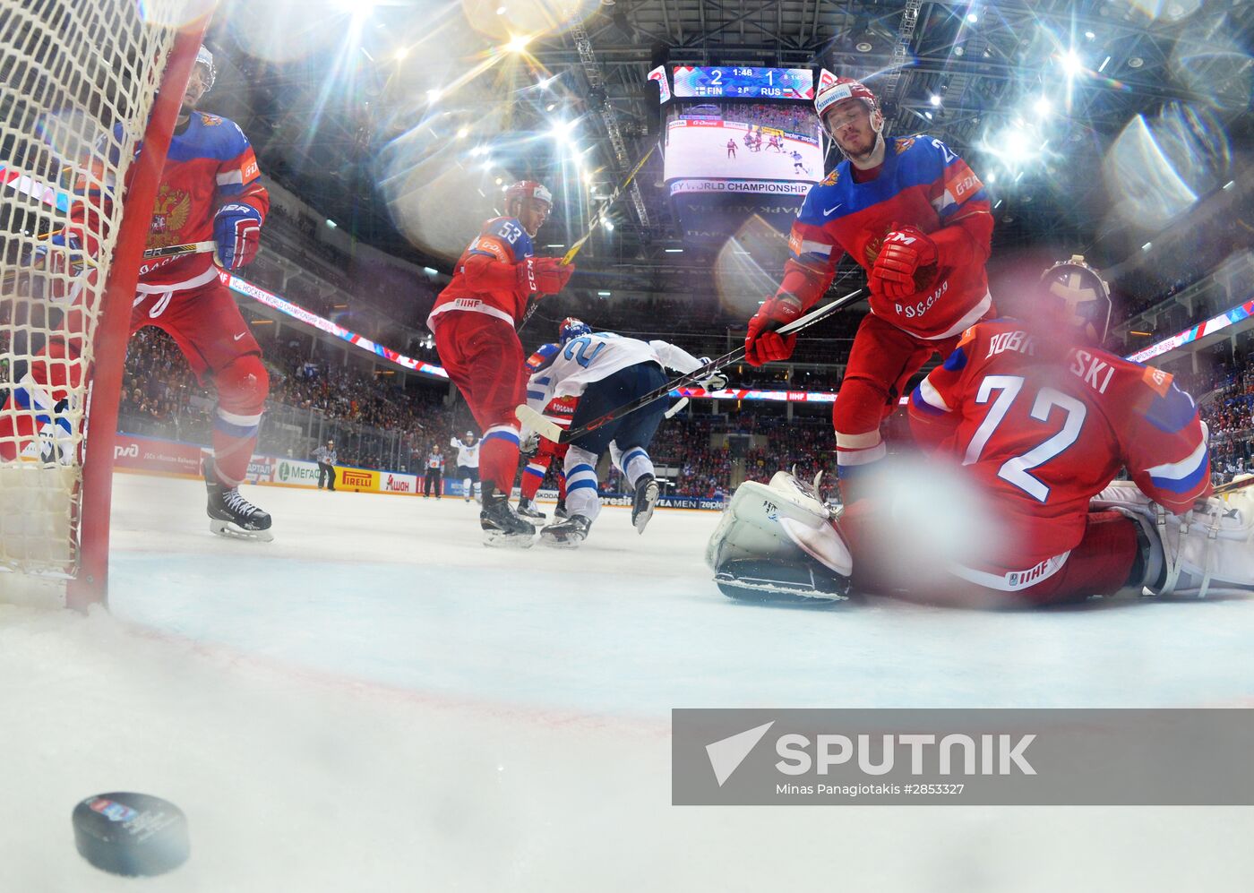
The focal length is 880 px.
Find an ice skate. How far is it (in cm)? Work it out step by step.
Position in the image: (234, 510)
Endpoints: (204, 460), (263, 542)
Size in pixels = √((263 - 204)² + (542 - 460)²) = 101 px
True size ≈ 26.9 cm
Depth = focal length × true size / size in pixels = 880 × 26.9 / 101 = 234.4 cm
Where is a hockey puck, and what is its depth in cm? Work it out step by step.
Position in the image: (131, 833)
Endpoints: (74, 823), (190, 845)
Size in pixels = √((190 - 74)² + (845 - 823)²) = 118 px
True size ≈ 9.1 cm
Depth = focal length × true size / size in pixels = 880 × 9.1 / 118 = 67.9 cm
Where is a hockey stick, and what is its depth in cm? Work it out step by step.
Position in the image: (667, 386)
Endpoints: (539, 434), (861, 294)
Size in pixels = √((861 - 539)² + (434 - 294)²) = 351 px
True size ≈ 126.7 cm
Depth = focal length × true size / size in pixels = 880 × 126.7 / 351 = 317.7 cm
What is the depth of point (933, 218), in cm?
221.5
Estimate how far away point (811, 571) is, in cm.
156.2
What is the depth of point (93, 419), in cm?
121.2
